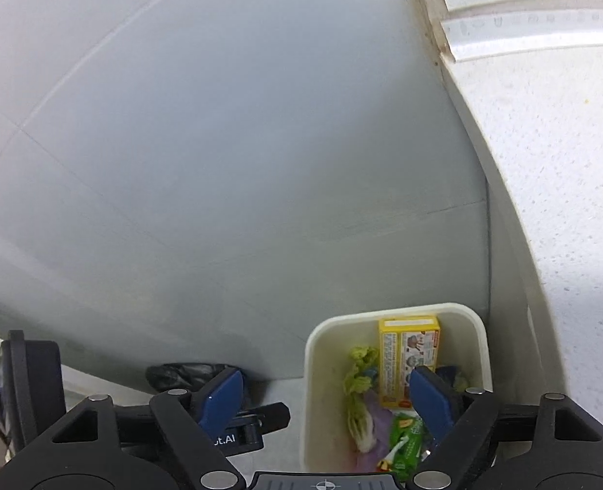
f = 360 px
point (235, 291) depth (from camera) (inches) = 21.0
point (156, 86) depth (from camera) (inches) = 9.7
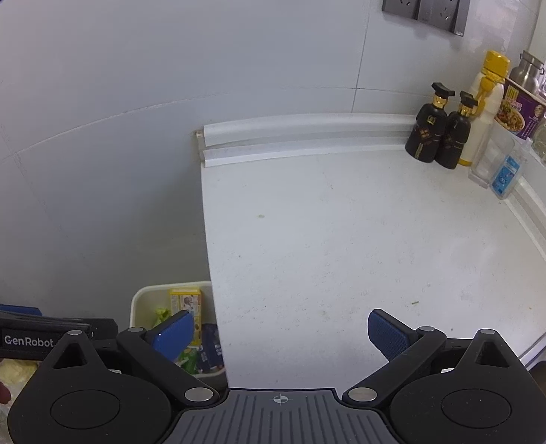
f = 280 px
point (353, 254) depth (from camera) (inches) = 12.6
point (63, 301) depth (from camera) (inches) = 24.4
